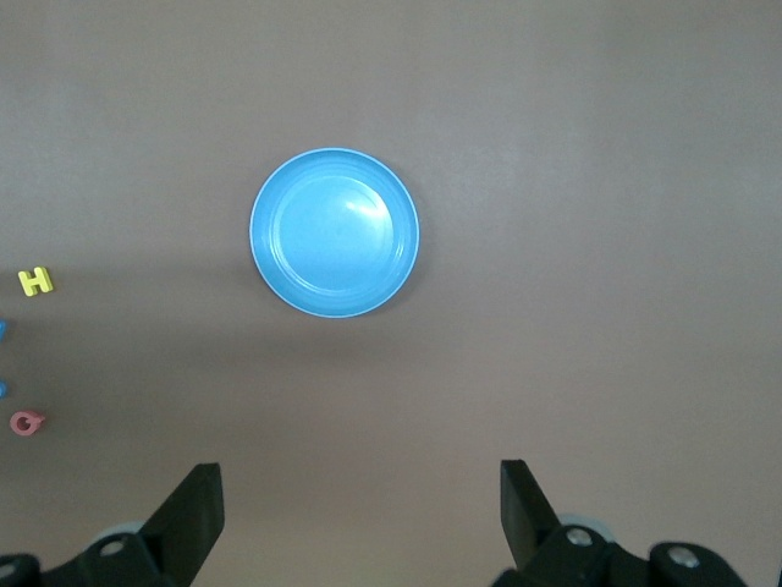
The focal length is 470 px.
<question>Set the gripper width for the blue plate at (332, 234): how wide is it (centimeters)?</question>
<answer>Just about 19.8 cm.</answer>
